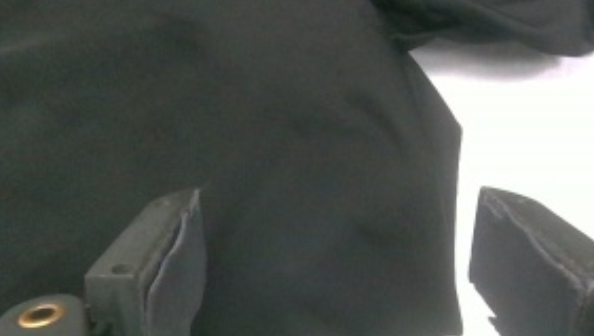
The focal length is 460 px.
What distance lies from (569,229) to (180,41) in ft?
0.500

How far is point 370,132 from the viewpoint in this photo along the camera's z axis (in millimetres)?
172

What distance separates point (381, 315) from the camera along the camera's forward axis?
0.129 meters

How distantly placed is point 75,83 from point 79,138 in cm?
2.4

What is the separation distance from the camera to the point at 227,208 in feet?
0.429

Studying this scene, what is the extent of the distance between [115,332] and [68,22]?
0.156 m

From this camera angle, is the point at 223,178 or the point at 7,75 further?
the point at 7,75

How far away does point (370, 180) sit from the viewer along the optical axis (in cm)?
14.3

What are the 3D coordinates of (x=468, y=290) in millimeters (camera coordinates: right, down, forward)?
(55, 39, 145)

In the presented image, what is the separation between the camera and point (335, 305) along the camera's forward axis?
0.418 ft

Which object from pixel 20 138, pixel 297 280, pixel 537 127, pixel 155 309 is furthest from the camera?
pixel 537 127

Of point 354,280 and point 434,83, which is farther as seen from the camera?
point 434,83

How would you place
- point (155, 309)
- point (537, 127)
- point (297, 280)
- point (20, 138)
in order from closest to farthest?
1. point (155, 309)
2. point (297, 280)
3. point (20, 138)
4. point (537, 127)

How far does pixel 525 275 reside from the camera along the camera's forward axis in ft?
0.263

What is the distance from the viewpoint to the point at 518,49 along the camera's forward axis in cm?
21.9

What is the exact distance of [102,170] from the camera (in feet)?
0.442

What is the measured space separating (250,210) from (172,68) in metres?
0.077

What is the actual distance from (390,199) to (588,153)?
103mm

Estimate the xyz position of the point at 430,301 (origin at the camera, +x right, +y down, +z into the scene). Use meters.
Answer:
(0.040, 0.040, 0.136)

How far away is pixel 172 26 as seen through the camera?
0.611ft

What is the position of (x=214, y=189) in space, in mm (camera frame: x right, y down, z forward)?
(-24, 6, 135)

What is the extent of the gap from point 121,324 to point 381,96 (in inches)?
5.63

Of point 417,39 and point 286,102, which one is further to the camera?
point 417,39
